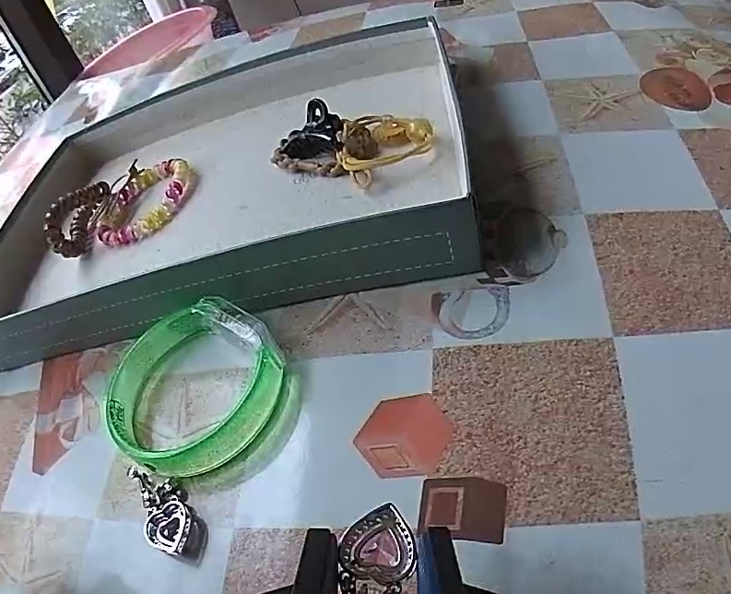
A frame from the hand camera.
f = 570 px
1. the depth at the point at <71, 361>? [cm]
25.7
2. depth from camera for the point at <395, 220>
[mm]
200
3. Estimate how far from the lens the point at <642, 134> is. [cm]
25.6
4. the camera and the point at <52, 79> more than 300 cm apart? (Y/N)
N.
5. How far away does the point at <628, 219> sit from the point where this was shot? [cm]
21.8
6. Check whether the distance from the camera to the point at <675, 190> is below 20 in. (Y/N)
Y.
